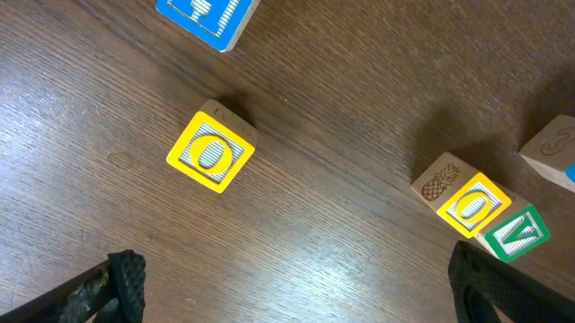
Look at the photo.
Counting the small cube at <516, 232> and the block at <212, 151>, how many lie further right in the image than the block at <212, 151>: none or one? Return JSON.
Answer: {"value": "one"}
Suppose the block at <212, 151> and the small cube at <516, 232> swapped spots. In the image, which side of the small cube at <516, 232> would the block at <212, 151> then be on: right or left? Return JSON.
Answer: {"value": "right"}
